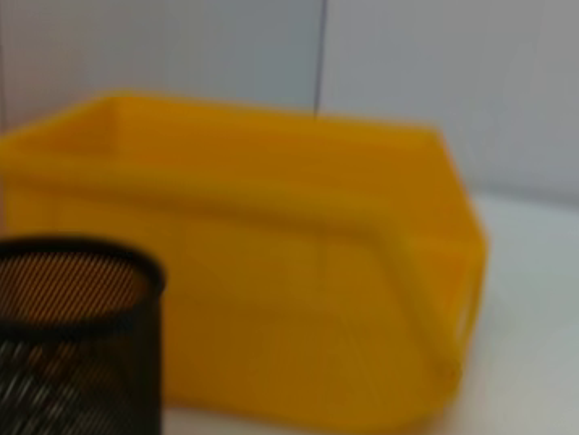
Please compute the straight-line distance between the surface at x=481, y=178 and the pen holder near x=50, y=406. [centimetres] 57.1 centimetres
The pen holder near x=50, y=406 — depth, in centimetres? 32.1 centimetres
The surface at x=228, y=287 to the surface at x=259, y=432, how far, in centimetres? 7.1 centimetres
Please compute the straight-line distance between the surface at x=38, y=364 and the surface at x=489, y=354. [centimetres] 29.3 centimetres
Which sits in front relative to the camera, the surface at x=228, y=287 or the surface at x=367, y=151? The surface at x=228, y=287
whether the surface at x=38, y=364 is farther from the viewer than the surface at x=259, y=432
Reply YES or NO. NO
